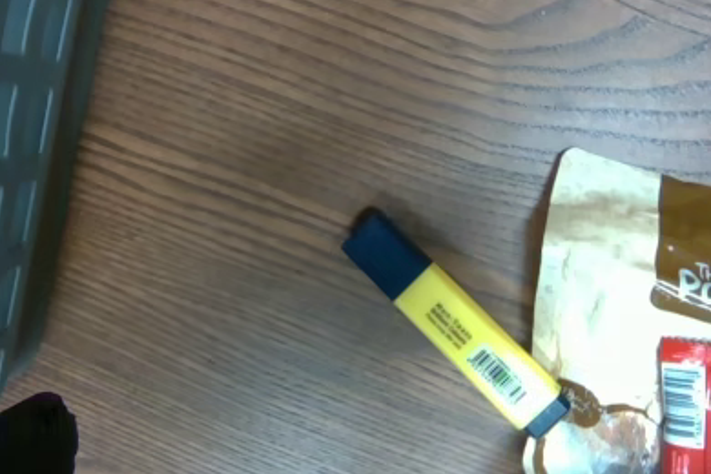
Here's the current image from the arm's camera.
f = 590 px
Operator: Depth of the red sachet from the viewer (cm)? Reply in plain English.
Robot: Roughly 23.1 centimetres from the viewpoint.
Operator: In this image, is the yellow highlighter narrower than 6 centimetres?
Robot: yes
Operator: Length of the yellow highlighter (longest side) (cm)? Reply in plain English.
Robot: close to 12.0 centimetres
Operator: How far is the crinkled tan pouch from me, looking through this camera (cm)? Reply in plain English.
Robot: I'd estimate 23.0 centimetres.
